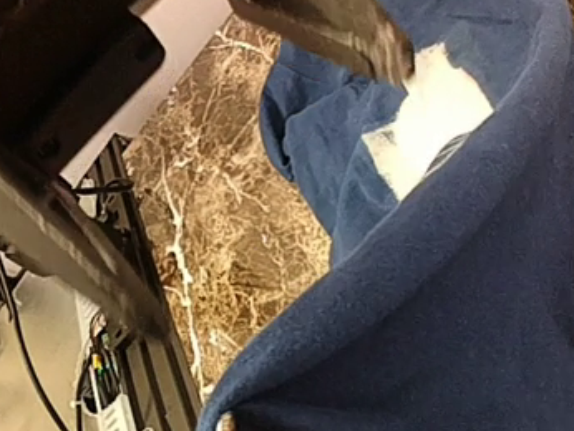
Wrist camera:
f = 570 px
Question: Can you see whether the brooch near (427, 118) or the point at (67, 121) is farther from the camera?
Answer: the brooch near (427, 118)

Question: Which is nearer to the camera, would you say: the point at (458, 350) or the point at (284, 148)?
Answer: the point at (458, 350)

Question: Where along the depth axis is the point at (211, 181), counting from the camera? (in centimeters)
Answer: 51.5 centimeters

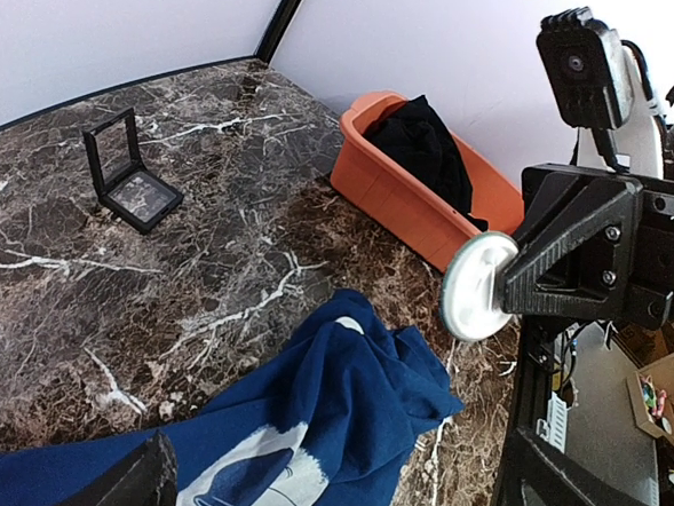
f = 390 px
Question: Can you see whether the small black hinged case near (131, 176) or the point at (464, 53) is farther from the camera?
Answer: the point at (464, 53)

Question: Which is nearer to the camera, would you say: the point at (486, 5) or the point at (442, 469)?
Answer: the point at (442, 469)

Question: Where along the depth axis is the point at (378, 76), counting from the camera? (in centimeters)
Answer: 74.6 centimeters

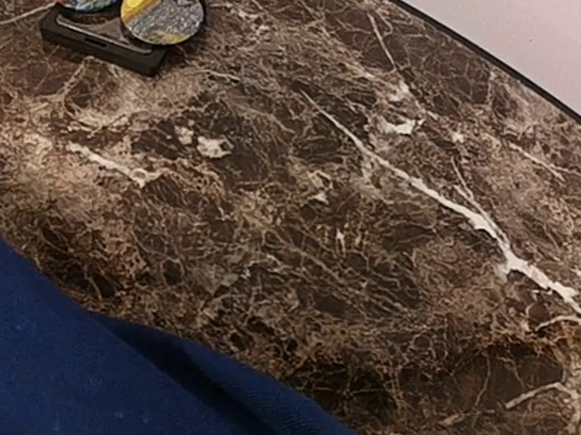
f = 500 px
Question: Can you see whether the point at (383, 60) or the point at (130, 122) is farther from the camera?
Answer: the point at (383, 60)

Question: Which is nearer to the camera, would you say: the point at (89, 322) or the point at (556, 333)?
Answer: the point at (89, 322)

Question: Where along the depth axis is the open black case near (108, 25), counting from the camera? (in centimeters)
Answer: 23.1 centimeters

